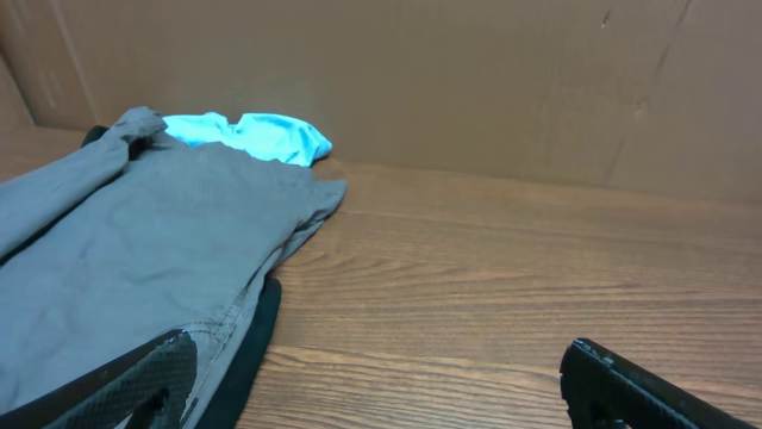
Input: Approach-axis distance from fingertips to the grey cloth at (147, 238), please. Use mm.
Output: 197 millimeters.
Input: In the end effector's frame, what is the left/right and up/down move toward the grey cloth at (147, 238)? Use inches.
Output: Left: 7.4 inches / down: 3.1 inches.
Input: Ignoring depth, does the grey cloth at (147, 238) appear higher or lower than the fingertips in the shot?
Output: Higher.
